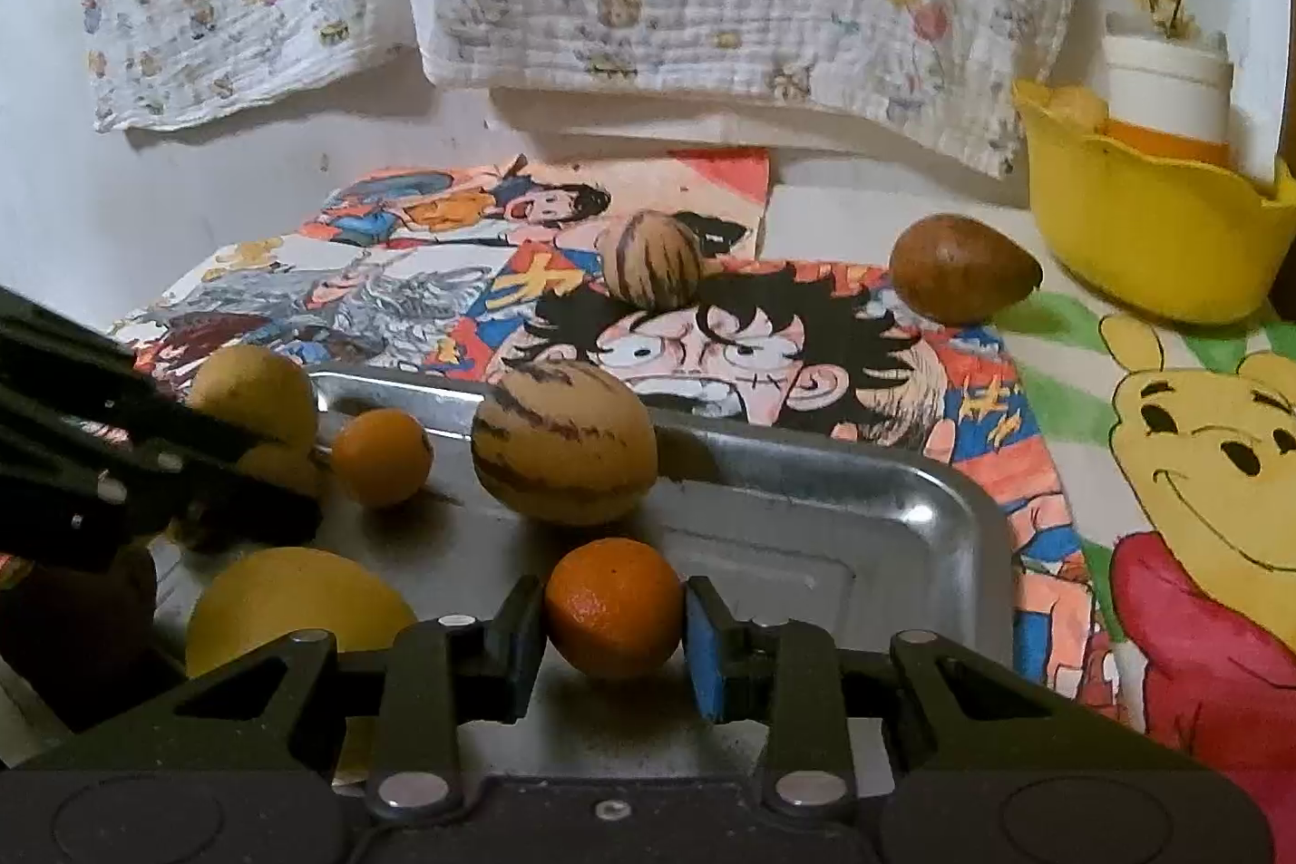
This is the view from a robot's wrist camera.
Looking at the striped melon-like fruit located at x=562, y=441, how wide is it?
I'd estimate 2 inches.
What's the distance to the brown avocado-shaped fruit located at x=956, y=270 from the camera position?
It's about 11 inches away.
Compare the depth of the small orange located at x=613, y=597 and the striped melon-like fruit located at x=562, y=441; which is closer to the camera?
The nearer one is the small orange.
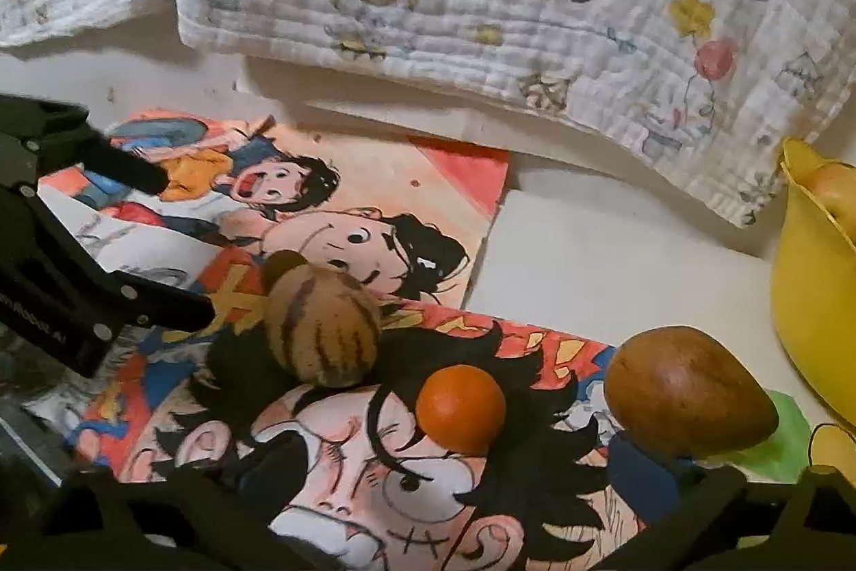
What's the distance to the brown avocado-shaped fruit located at x=682, y=396 from the camera position?
It's about 7 inches away.
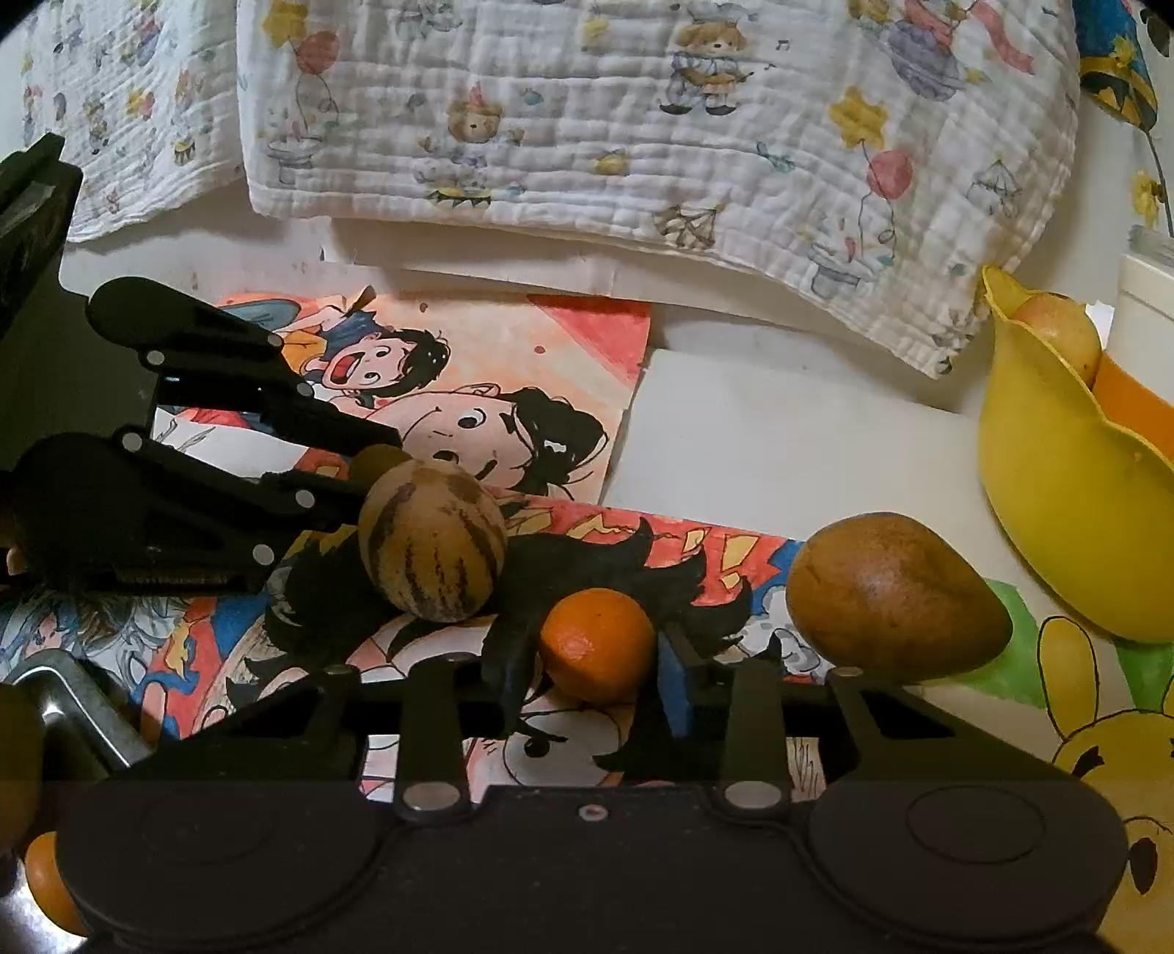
What's the distance to the brown avocado-shaped fruit located at x=882, y=597 from the camera position?
It's about 5 inches away.
